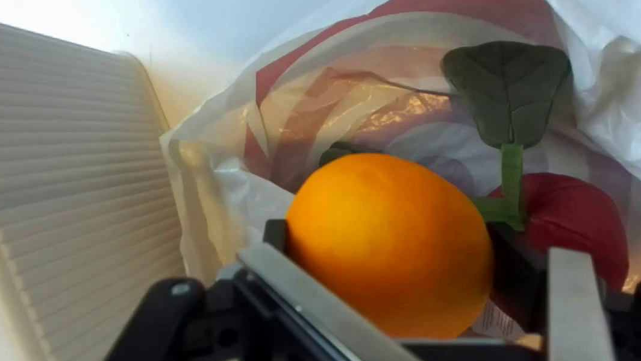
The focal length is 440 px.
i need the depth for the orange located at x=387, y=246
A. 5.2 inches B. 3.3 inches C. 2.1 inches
A
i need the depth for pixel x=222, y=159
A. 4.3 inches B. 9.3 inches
B
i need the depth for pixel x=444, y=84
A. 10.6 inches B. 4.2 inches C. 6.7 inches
A
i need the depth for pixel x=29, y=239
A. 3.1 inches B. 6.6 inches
B
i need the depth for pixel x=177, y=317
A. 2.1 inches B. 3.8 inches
B
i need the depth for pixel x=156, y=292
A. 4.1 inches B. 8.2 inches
A
